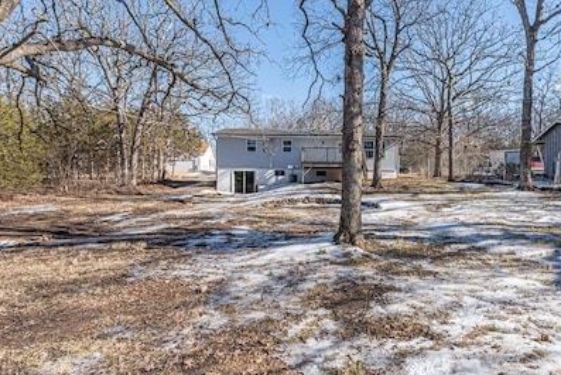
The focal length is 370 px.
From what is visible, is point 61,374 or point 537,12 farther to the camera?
point 537,12

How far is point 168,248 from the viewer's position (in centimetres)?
568

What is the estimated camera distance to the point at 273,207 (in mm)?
10522

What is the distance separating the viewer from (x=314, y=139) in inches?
951

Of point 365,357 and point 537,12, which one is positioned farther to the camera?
point 537,12

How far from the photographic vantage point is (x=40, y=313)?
11.0ft

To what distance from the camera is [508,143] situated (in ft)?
119

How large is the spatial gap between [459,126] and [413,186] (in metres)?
11.4

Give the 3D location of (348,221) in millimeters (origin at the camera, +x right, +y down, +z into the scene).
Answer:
(986, 481, 5119)

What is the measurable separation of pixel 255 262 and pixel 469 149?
27.1m

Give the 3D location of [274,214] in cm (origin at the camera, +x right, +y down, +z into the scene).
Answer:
(-7, 63, 871)

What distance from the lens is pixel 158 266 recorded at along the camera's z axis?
4665 millimetres

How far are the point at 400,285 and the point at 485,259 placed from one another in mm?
1511

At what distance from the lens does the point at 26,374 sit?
238 centimetres

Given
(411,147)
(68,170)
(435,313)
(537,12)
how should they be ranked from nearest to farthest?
(435,313), (537,12), (68,170), (411,147)

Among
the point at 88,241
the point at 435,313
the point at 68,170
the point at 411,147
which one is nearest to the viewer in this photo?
the point at 435,313

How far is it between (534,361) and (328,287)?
6.11 ft

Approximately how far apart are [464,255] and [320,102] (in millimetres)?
4242

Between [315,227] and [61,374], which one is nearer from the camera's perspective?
[61,374]

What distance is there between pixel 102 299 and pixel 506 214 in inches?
296

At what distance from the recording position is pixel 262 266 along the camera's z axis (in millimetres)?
4376

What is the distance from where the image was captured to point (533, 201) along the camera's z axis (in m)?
9.34

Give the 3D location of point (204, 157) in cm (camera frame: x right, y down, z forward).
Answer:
(-1231, -498, 6399)
